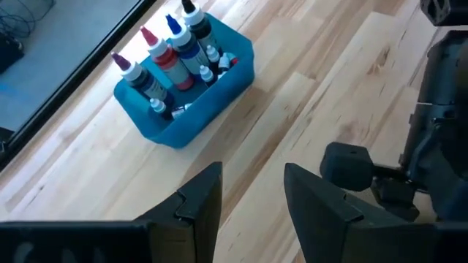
[request] On which side of the gripper's jaws does the small red bottle appear in the photo, left or right?
[a] right
[b] left
[reply] b
[request] Toward which side of the picture must the white cap @ (205, 72) be pushed to come into line with the gripper?
[a] right
[b] left
[reply] a
[request] Which vertical direction, in this photo, should the gripper move to put distance between itself and the white cap @ (205, 72)?
[a] up
[b] down
[reply] b
